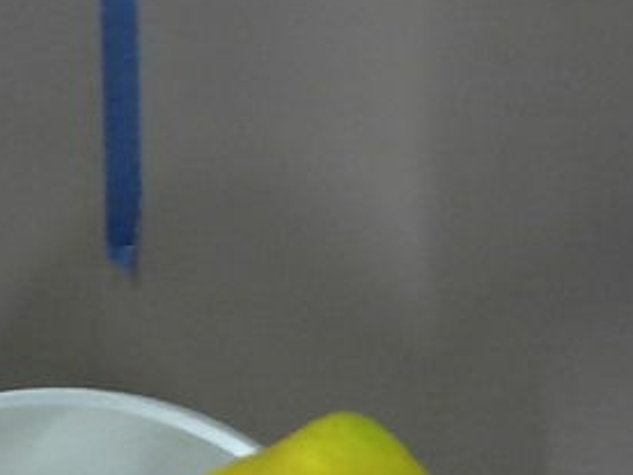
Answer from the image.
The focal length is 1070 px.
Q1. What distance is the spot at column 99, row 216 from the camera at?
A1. 0.279 m

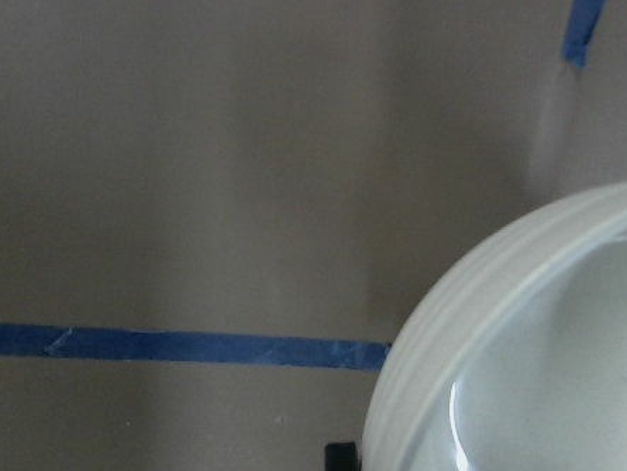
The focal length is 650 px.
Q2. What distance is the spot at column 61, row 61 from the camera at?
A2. 0.167 m

